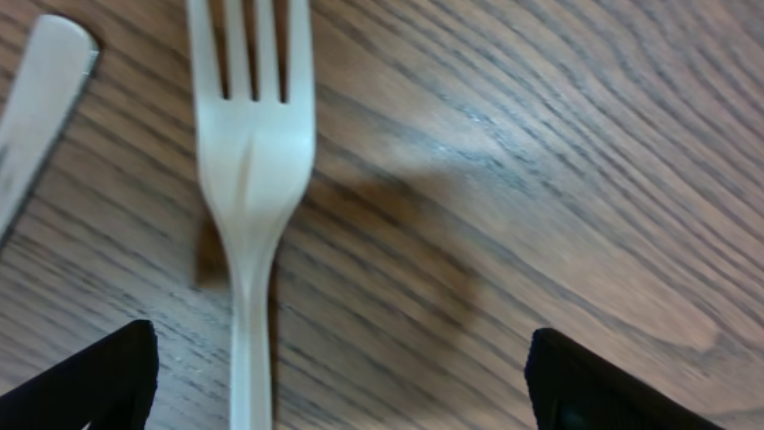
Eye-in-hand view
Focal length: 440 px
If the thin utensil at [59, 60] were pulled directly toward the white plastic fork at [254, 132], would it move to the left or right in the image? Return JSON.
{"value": "right"}
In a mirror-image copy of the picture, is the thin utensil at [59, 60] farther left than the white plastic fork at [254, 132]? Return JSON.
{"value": "no"}
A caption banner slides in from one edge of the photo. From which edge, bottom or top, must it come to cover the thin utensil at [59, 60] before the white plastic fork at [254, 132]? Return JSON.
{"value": "top"}
